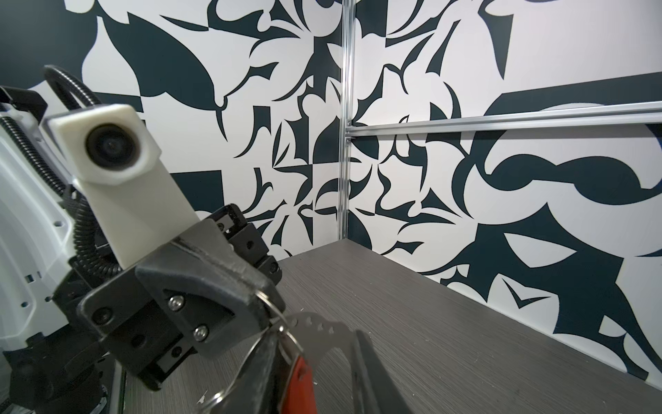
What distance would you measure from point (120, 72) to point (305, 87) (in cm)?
46.8

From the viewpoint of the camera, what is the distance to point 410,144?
70.2 centimetres

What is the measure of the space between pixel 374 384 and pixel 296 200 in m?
0.783

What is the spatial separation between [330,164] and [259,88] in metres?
0.350

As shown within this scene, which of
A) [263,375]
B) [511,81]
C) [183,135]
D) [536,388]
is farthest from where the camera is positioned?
[183,135]

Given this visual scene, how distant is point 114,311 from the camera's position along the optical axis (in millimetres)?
110

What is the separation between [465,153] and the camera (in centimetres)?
58.2

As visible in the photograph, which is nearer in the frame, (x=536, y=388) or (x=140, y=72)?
(x=536, y=388)

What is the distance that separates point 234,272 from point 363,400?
0.066 metres

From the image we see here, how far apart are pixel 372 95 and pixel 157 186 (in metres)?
0.784

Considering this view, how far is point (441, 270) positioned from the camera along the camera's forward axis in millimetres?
661

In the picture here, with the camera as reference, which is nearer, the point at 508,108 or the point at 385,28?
the point at 508,108

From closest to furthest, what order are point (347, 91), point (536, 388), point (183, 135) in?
point (536, 388) → point (183, 135) → point (347, 91)

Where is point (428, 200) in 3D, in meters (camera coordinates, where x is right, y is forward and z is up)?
(0.319, 0.673, 0.023)

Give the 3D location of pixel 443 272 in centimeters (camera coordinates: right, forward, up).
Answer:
(35.4, 65.5, -16.7)

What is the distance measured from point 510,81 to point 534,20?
0.097 metres

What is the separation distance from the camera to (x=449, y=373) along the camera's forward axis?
401 mm

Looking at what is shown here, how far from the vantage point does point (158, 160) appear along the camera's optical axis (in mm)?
126

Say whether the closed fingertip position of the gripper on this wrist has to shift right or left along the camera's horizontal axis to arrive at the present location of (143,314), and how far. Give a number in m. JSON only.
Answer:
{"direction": "left", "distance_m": 0.090}

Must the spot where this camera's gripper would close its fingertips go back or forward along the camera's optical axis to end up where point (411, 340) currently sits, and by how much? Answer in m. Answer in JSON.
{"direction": "forward", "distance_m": 0.373}

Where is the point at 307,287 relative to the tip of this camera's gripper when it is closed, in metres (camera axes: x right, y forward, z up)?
(-0.034, 0.552, -0.153)

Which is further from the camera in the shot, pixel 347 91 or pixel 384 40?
pixel 347 91

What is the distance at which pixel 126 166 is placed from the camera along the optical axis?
11.3 centimetres

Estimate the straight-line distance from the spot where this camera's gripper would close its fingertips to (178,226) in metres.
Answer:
0.107

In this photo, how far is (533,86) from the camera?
0.461 metres

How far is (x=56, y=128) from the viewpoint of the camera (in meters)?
0.094

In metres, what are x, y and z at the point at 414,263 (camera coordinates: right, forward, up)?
(0.303, 0.729, -0.159)
